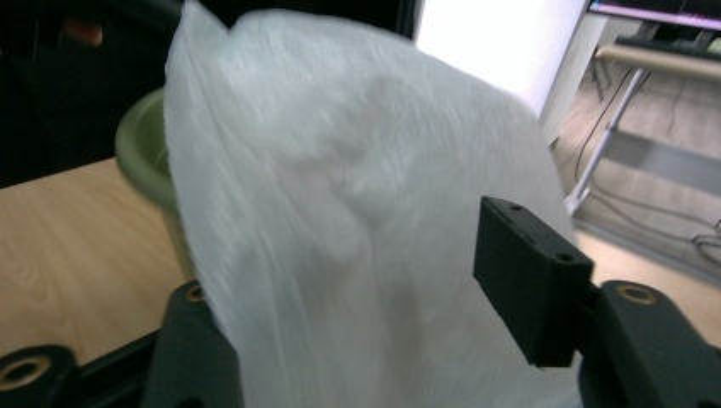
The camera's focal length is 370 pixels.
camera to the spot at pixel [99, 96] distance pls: ~108 cm
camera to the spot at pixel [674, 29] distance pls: ~138 cm
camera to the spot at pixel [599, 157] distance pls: ~161 cm
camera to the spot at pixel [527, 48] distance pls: ~155 cm
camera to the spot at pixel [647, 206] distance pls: ~181 cm
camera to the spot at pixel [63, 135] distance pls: ~106 cm
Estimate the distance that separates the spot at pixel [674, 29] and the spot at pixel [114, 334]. ~192 cm
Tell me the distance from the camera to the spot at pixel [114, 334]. ~31 cm
